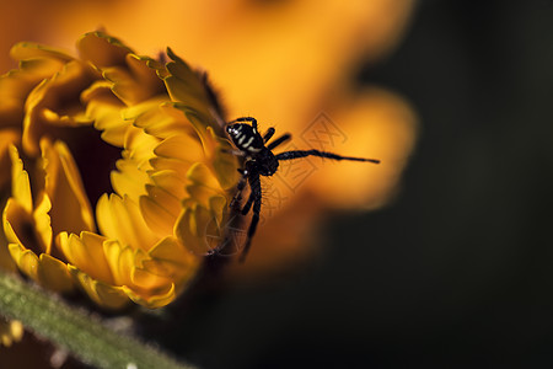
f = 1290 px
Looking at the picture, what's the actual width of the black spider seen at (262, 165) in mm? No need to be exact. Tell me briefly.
About 12 mm, judging by the image.

